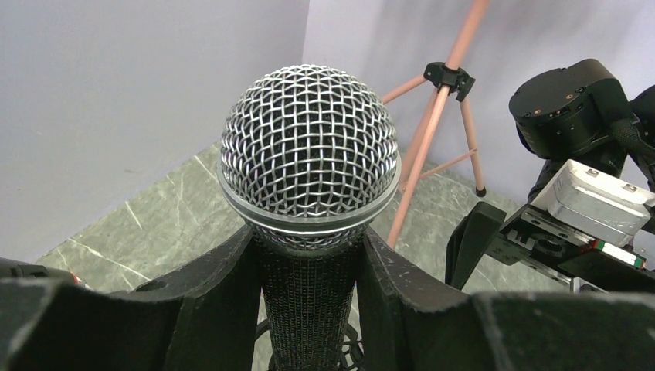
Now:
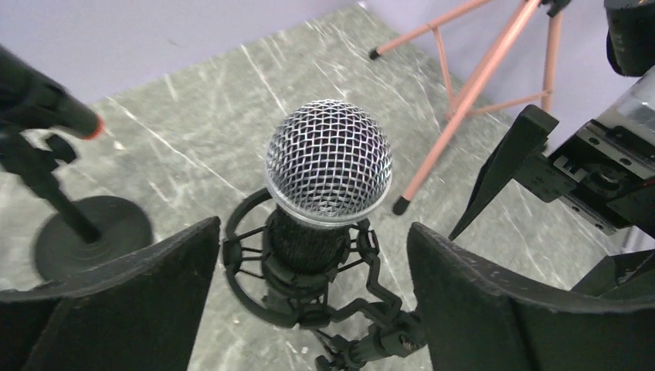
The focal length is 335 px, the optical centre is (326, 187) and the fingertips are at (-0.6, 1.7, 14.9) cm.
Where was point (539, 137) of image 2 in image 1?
[494, 227]
